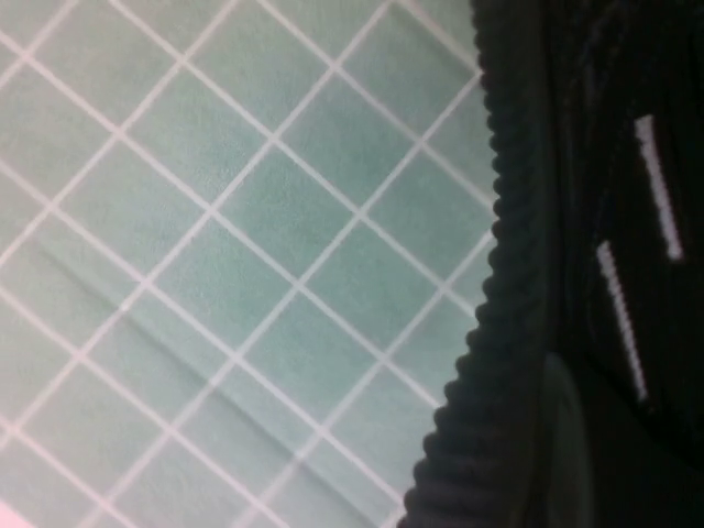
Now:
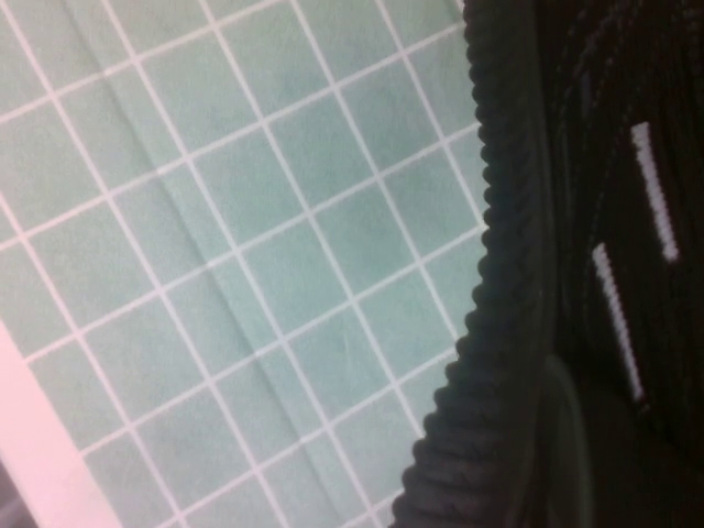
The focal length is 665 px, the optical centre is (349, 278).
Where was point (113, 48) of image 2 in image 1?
[120, 276]
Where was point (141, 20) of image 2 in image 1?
[135, 234]
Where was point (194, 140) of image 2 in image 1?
[235, 332]
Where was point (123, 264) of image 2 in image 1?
[216, 489]
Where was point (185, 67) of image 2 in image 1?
[197, 262]
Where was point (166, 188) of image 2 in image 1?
[228, 394]
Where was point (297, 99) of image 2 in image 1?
[325, 239]
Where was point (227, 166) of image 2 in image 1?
[280, 342]
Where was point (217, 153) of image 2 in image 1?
[264, 334]
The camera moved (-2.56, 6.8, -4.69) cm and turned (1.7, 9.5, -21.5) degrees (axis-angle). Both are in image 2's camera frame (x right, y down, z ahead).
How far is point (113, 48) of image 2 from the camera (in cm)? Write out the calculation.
In image 1: (120, 276)
Lens distortion: small
Corrected for the turn = (120, 276) rotated by (-1.7, -9.5, 21.5) degrees = (6, 185)
Disparity in y = 185 − 48 = 137 px
Pixels from centre = 185 − 278 = -93 px
Depth = (focal length × move down − pixels from centre × move ahead) ÷ disparity = (665 × 6.8 − (-93) × (-4.69)) ÷ 137 = (4522 − 436.17) ÷ 137 = 4085.83 ÷ 137 = 29.8 cm
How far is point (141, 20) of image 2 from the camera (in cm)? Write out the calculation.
In image 1: (135, 234)
Lens distortion: small
Corrected for the turn = (135, 234) rotated by (-1.7, -9.5, 21.5) degrees = (39, 150)
Disparity in y = 150 − 20 = 130 px
Pixels from centre = 150 − 278 = -128 px
Depth = (focal length × move down − pixels from centre × move ahead) ÷ disparity = (665 × 6.8 − (-128) × (-4.69)) ÷ 130 = (4522 − 600.32) ÷ 130 = 3921.68 ÷ 130 = 30.2 cm
